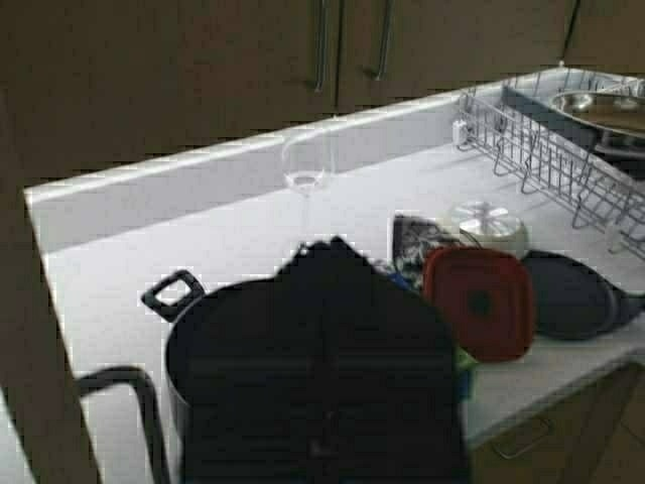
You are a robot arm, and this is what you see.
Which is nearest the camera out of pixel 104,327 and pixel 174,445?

pixel 174,445

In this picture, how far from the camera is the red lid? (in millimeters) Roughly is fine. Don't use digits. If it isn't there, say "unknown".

eight hundred seventy millimetres

